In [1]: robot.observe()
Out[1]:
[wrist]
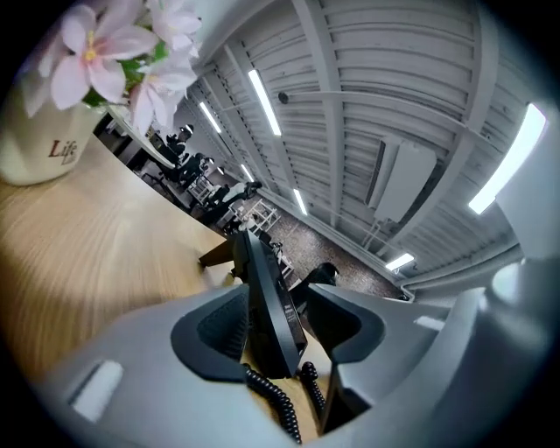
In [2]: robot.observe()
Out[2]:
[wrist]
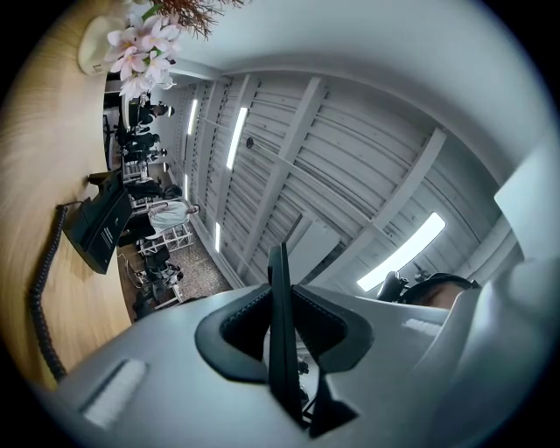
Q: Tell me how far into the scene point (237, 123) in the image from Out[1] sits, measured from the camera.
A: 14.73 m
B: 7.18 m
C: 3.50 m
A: C
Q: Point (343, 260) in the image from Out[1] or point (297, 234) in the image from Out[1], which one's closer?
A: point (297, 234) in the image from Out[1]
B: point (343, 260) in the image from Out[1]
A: B
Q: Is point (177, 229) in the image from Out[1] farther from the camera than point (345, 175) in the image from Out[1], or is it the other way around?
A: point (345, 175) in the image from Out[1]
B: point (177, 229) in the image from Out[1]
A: A
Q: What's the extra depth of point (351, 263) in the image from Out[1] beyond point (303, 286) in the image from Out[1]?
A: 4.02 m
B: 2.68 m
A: B
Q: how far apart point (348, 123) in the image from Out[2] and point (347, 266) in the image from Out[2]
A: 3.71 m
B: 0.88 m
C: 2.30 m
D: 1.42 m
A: C
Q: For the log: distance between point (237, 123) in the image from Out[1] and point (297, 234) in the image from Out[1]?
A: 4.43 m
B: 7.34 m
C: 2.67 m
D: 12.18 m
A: A
